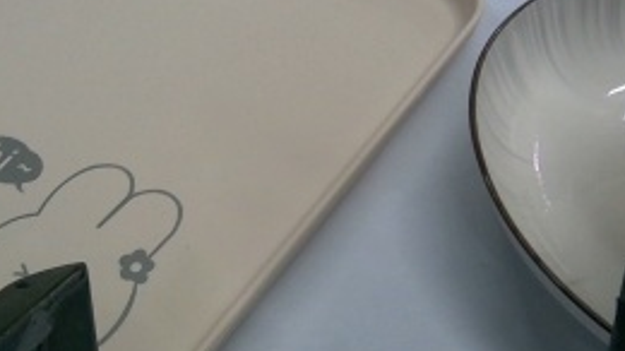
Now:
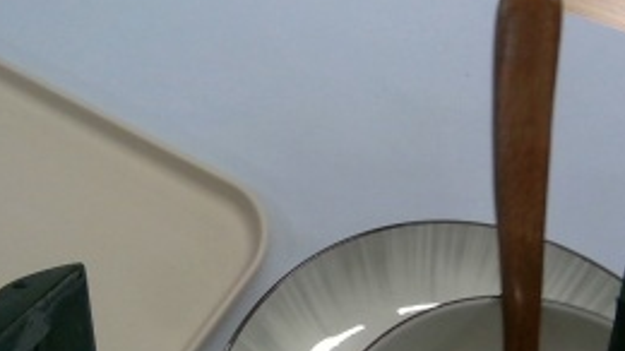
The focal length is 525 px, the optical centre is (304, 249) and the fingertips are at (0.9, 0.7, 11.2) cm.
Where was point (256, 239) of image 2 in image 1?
[464, 10]
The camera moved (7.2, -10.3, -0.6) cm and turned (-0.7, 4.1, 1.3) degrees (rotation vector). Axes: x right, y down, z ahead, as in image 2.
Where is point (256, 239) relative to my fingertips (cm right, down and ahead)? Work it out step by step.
Match in image 1: (464, 10)
Lens distortion: small
With the camera's turn undone = (464, 10) rotated by (0.7, -4.1, -1.3) degrees = (419, 4)
Disparity in y = 4 - 239 = -235 px
Pixels from centre = 4 - 249 = -245 px
Depth = (focal length × move down - pixels from centre × move ahead) / disparity = (525 × (-10.3) - (-245) × (-0.6)) / (-235) = (-5407.5 - 147) / (-235) = -5554.5 / (-235) = 23.6 cm
Right of the camera = (x - centre x) × depth / focal length = (256 - 304) × 23.6 / 525 = -2.2 cm
Down from the camera = (y - centre y) × depth / focal length = (239 - 249) × 23.6 / 525 = -0.4 cm
From the fingertips = (right, down, depth) - fingertips = (-2.2, -0.4, 23.6) - (0.9, 0.7, 11.2) = (-3.1, -1.1, 12.4) cm
If I closed now, would that point be between the fingertips? no
